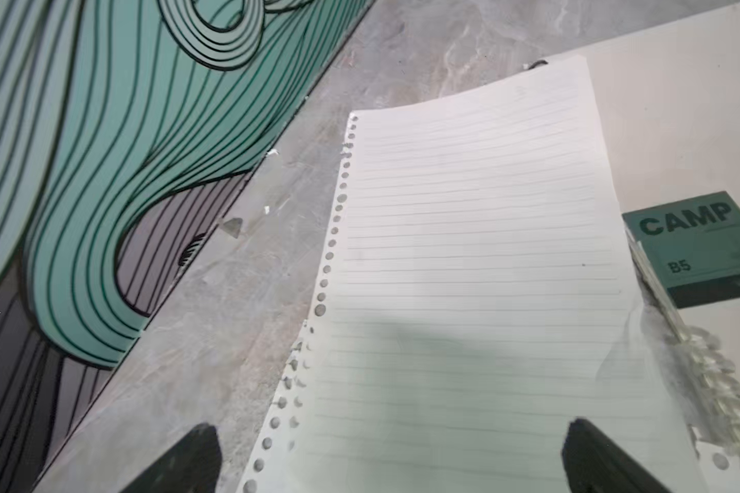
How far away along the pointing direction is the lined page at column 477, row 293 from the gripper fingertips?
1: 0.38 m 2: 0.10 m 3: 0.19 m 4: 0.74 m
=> 2
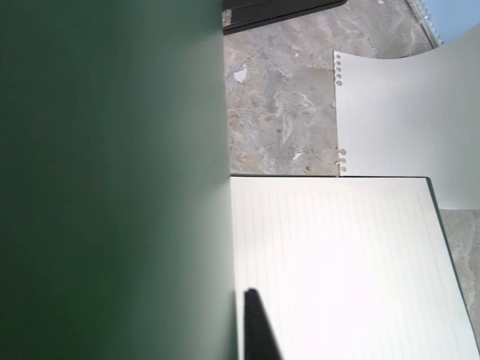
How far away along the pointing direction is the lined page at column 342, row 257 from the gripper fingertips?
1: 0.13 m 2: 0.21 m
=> 1
